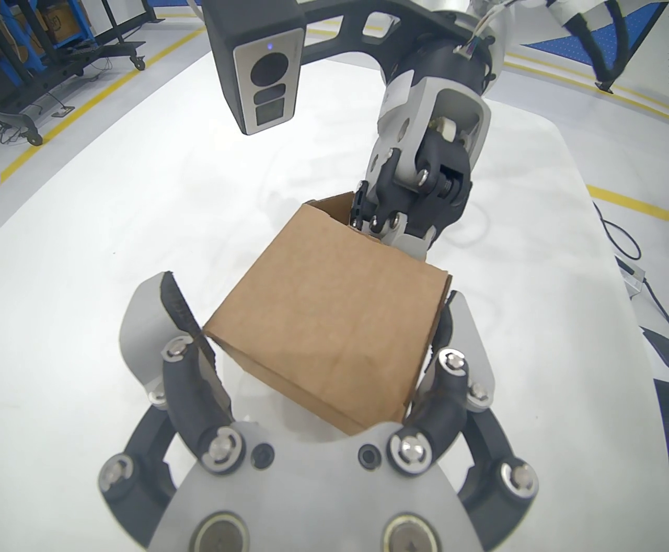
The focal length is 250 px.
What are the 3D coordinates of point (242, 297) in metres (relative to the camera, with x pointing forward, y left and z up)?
(0.101, 0.031, -0.007)

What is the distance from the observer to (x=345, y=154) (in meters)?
0.286

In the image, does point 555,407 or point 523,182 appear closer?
point 555,407

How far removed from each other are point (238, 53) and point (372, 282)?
0.106 m

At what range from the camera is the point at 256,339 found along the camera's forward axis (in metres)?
0.093

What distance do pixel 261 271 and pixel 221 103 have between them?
13.11 inches

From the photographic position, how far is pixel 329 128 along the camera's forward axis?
12.17 inches

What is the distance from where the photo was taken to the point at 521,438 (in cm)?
15.4

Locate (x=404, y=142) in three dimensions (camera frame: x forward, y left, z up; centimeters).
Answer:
(11.8, -4.1, 6.6)

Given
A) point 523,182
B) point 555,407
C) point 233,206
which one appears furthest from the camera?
point 523,182

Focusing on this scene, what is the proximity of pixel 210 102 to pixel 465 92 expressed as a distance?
0.337m

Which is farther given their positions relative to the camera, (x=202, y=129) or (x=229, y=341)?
(x=202, y=129)

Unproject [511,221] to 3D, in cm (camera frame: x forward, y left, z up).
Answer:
(25.3, -20.0, 6.1)

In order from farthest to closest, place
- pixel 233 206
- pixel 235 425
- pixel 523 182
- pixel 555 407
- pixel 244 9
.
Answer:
pixel 523 182 → pixel 233 206 → pixel 555 407 → pixel 244 9 → pixel 235 425

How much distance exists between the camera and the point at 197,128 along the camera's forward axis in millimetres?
294

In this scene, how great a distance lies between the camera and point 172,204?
231 millimetres

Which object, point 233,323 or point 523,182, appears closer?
point 233,323

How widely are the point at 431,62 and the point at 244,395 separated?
0.714 ft

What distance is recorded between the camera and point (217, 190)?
0.244 m

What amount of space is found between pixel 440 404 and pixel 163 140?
0.358 metres

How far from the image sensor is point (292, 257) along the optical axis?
0.114 meters

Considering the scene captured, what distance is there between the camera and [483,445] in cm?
7.0

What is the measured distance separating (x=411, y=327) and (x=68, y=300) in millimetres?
241
